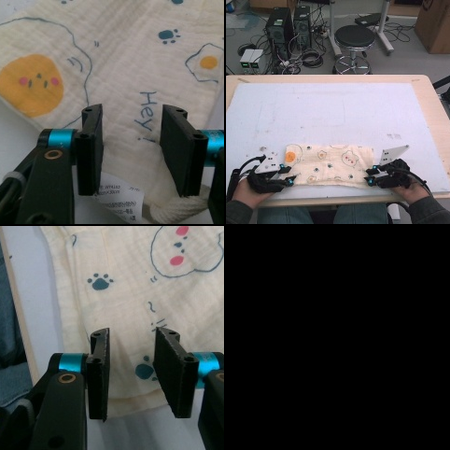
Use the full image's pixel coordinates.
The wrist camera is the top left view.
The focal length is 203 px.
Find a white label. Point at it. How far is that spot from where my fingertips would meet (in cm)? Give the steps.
Where the fingertips would meet: pixel (130, 125), depth ≈ 11.4 cm
White label: pixel (118, 196), depth ≈ 8.2 cm
Ahead = object depth − fingertip depth = 8.2 − 11.4 = -3.2 cm
Right of the fingertips ≈ -0.8 cm
Down from the fingertips ≈ 2.7 cm
Distance = √(ahead² + right² + down²) = √((-3.2)² + (-0.8)² + 2.7²) = 4.3 cm
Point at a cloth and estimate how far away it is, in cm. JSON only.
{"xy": [125, 56], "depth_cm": 13.9}
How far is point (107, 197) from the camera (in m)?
0.082
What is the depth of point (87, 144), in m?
0.071
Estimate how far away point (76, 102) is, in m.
0.111
